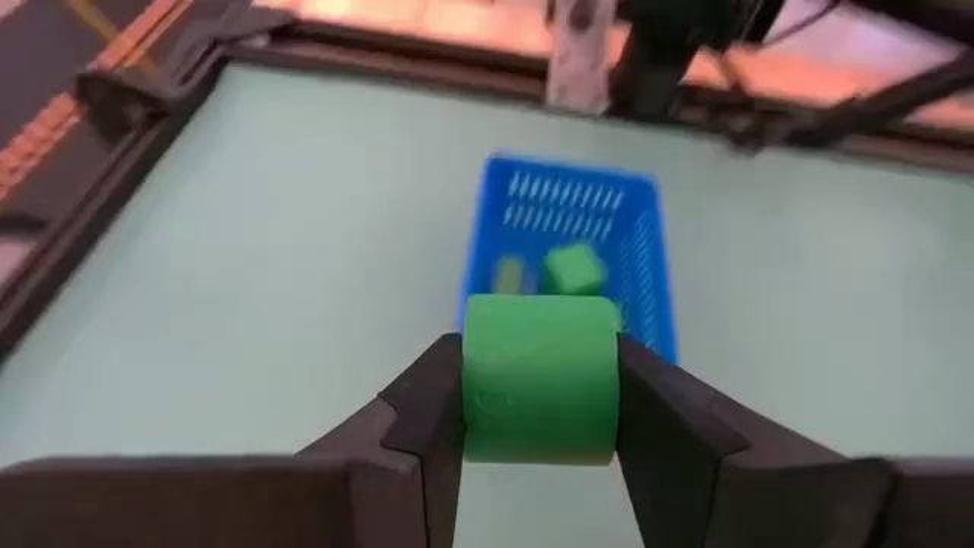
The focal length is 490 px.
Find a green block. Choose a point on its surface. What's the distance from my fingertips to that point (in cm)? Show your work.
Where the fingertips would meet: pixel (536, 365), depth ≈ 11.0 cm
Green block: pixel (572, 265), depth ≈ 29.4 cm
Ahead = object depth − fingertip depth = 29.4 − 11.0 = 18.4 cm
Right of the fingertips ≈ 3.9 cm
Down from the fingertips ≈ -2.7 cm
Total distance = √(ahead² + right² + down²) = √(18.4² + 3.9² + (-2.7)²) = 19.0 cm
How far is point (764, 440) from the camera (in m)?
0.06
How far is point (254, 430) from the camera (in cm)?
25.4
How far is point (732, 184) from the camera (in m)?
0.39
